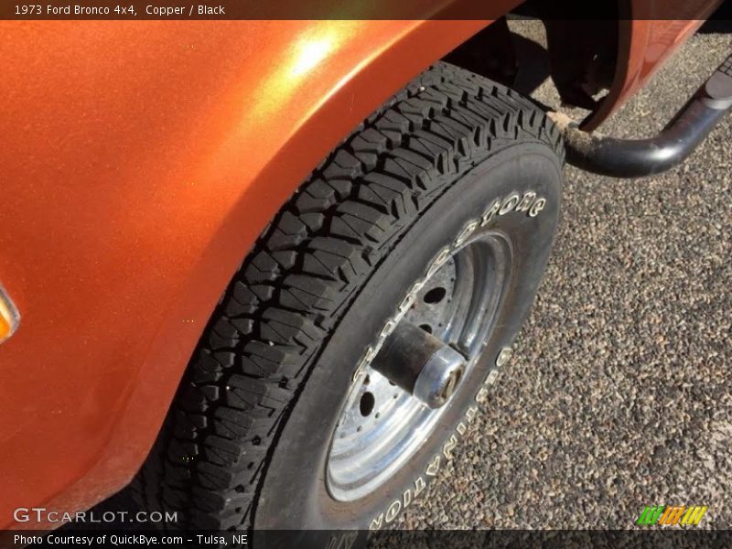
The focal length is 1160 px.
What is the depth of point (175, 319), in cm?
128.6
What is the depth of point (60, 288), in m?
1.226
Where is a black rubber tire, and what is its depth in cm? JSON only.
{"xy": [346, 305], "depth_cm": 141.3}
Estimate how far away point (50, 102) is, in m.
1.176
